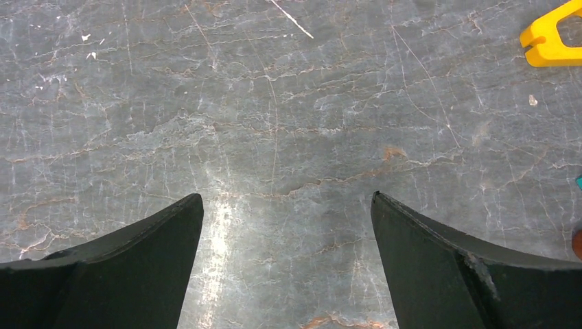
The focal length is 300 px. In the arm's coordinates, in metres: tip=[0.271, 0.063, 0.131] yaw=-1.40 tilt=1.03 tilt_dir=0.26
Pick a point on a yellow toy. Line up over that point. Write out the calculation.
Yellow toy: at (550, 53)
Going straight down, the gripper lands at: (309, 202)
Offset right in the image ≈ 0.198 m
Offset up in the image ≈ 0.119 m
Image right, in the arm's axes = (cos(yaw), sin(yaw)) = (cos(-1.40), sin(-1.40)) = (0.170, -0.985)
Image up, in the arm's axes = (-sin(yaw), cos(yaw)) = (0.985, 0.170)
Move = offset right * image right + offset up * image up = 0.198 * (0.170, -0.985) + 0.119 * (0.985, 0.170) = (0.151, -0.175) m
New position = tip + move = (0.271, 0.063) + (0.151, -0.175) = (0.422, -0.112) m
Distance to move = sqrt(0.151^2 + (-0.175)^2) = 0.231 m
Lined up before the move (within 0.02 m)? 0.231 >= 0.02, so no
